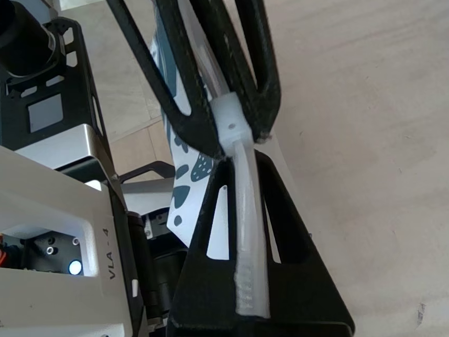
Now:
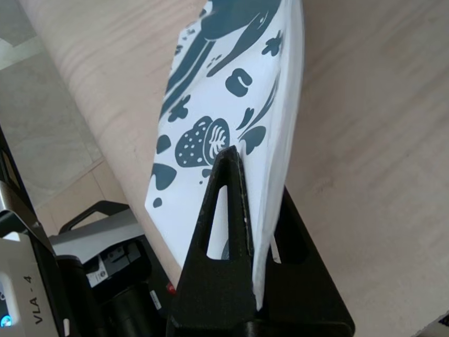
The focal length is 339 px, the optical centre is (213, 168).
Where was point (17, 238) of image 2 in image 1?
[98, 187]
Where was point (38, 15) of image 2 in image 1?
out of view
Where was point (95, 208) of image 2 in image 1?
[151, 167]
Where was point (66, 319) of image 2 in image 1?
[135, 280]
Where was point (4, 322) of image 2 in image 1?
[72, 266]
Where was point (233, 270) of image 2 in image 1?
on the gripper
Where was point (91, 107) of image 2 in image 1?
hidden
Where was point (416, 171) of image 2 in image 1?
out of view
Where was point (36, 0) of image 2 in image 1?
out of view
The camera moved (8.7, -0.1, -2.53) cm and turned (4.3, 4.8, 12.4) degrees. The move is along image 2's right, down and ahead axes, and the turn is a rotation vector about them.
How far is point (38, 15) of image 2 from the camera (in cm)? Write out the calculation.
In image 1: out of view, so can't triangulate
Depth: about 33.2 cm
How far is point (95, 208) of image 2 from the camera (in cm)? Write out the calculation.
In image 1: (151, 167)
Lens distortion: small
With the camera's turn undone = (151, 167) rotated by (-4.3, -4.8, -12.4) degrees = (125, 209)
Parallax in x = 125 - 95 = 30 px
Pixels from centre = 125 - 213 = -88 px
Depth = (focal length * move right - pixels from centre * move ahead) / parallax = (339 * 8.7 - (-88) * (-2.53)) / 30 = (2949.3 - 222.64) / 30 = 2726.66 / 30 = 90.9 cm
